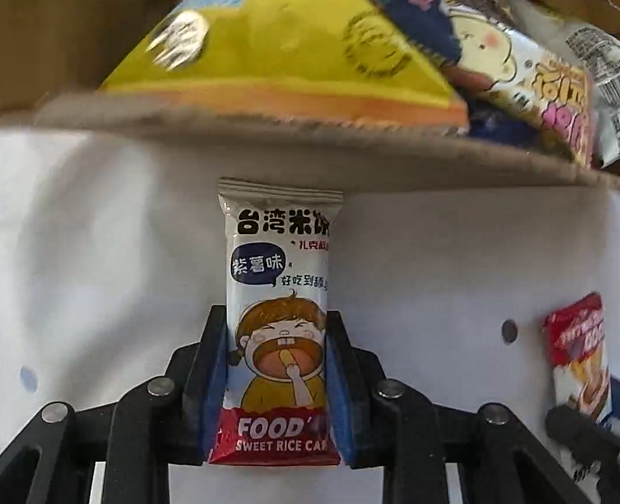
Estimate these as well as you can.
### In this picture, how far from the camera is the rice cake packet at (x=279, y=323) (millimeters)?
The rice cake packet at (x=279, y=323) sits about 104 mm away.

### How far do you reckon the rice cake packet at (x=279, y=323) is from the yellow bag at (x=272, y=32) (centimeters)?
Approximately 7.8 cm.

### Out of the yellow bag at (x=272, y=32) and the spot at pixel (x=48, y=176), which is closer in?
The yellow bag at (x=272, y=32).

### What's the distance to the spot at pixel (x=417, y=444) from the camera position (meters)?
Maybe 0.063 m.

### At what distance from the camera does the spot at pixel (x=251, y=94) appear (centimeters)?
Estimated at 7.3 cm.

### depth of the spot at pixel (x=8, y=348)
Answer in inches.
It's 3.9 in away.

